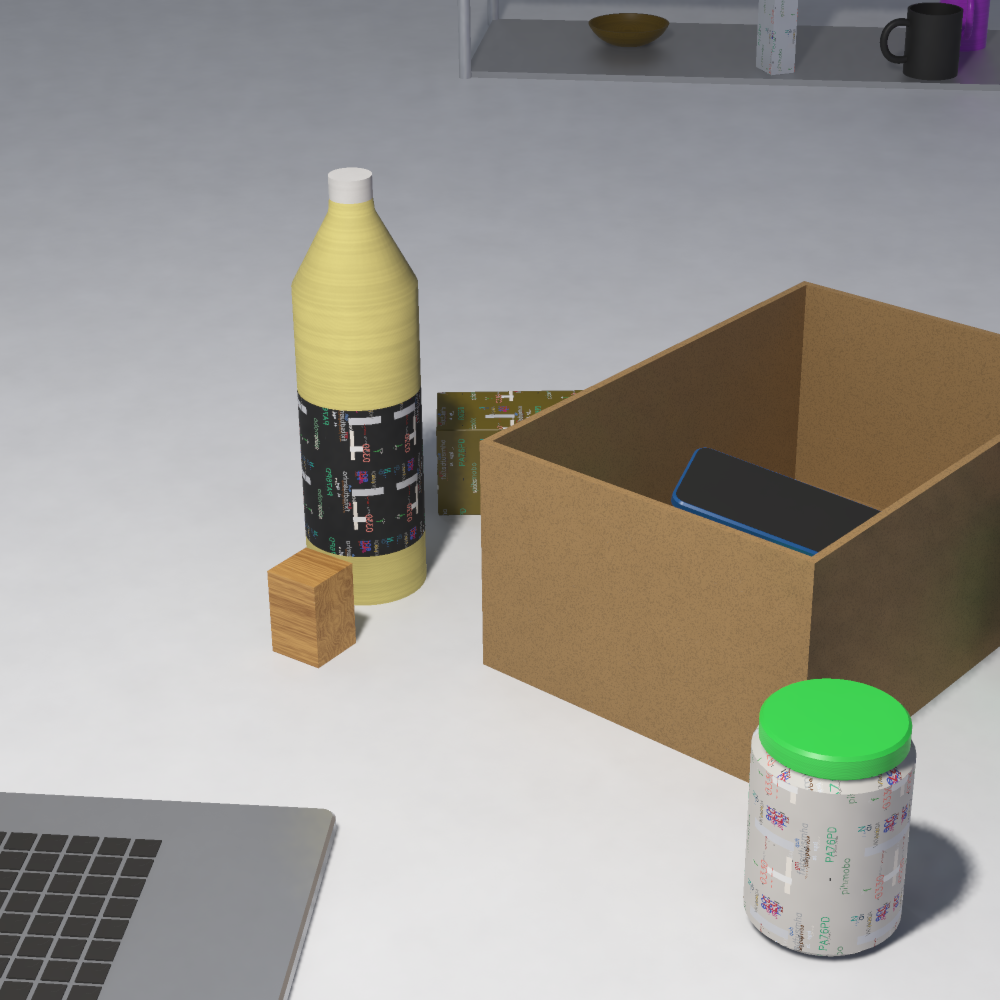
**How far away from the viewer does the phone at [765, 503] sit?**
approx. 4.7 feet

**How far away from the viewer does the block at [312, 607] sit?**
approx. 4.7 feet

**How far away from the viewer does the surface at [223, 930] sit?**
approx. 3.9 feet

**How far away from the viewer does the surface at [846, 613] sit?**
approx. 4.2 feet

**How far away from the viewer does the bottle at [361, 396] sit?**
approx. 4.8 feet

